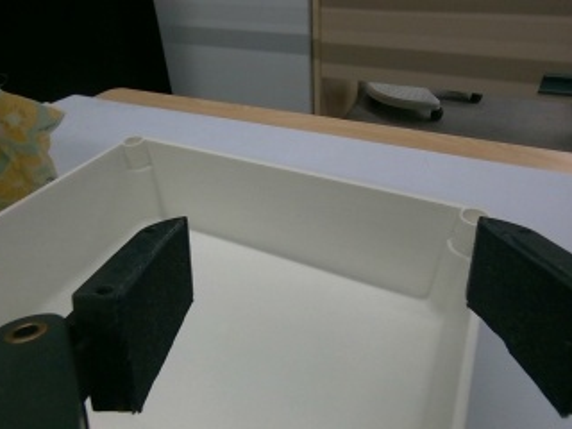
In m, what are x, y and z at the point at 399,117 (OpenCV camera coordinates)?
(0.569, -0.488, 1.928)

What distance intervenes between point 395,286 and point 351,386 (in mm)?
87

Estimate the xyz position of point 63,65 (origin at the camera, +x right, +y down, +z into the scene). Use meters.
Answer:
(-0.791, -0.532, 1.393)

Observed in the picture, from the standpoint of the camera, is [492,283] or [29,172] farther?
[29,172]

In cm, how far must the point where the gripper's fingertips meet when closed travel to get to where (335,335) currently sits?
16.7

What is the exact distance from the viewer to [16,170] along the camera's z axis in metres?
0.325

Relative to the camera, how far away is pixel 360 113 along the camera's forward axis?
1.993m

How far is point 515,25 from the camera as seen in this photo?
1.179 m

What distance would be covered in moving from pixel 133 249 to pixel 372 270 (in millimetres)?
234

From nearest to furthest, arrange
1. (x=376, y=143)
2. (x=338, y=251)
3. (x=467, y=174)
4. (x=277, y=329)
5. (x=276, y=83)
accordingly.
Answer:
1. (x=277, y=329)
2. (x=338, y=251)
3. (x=467, y=174)
4. (x=376, y=143)
5. (x=276, y=83)

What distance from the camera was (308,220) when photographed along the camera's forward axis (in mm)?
299

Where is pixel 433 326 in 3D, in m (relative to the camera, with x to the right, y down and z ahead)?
(0.100, 0.076, 0.261)

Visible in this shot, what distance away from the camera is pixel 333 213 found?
0.940ft

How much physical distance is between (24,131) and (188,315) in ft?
0.660

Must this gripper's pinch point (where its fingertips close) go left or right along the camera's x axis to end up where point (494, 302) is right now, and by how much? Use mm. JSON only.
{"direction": "right", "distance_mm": 36}

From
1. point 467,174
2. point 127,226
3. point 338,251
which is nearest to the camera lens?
point 338,251

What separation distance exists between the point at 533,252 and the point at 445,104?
2.184 metres

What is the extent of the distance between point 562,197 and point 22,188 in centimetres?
49.5

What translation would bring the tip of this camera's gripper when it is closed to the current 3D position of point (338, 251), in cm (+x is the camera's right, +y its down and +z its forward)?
(2.9, 2.2, 18.6)

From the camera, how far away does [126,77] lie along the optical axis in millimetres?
1569

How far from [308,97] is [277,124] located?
110.0 cm

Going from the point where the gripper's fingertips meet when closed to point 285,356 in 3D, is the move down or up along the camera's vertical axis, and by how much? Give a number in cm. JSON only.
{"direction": "down", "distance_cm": 8.5}

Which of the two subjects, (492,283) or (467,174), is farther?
(467,174)

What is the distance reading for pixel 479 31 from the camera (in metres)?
1.231

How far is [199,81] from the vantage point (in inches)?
69.70

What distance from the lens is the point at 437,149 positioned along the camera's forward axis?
48.6 cm

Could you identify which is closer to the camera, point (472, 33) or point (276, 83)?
point (472, 33)
